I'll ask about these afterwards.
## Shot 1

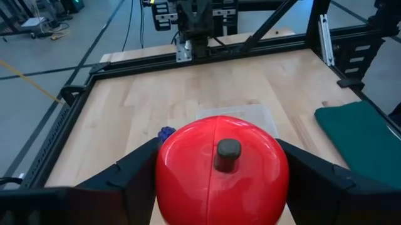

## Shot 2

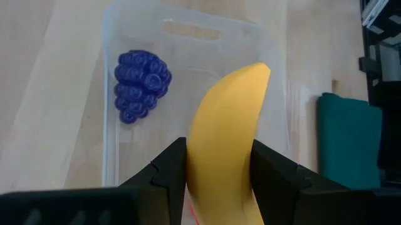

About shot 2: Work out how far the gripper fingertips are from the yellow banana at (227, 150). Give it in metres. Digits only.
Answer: 0.03
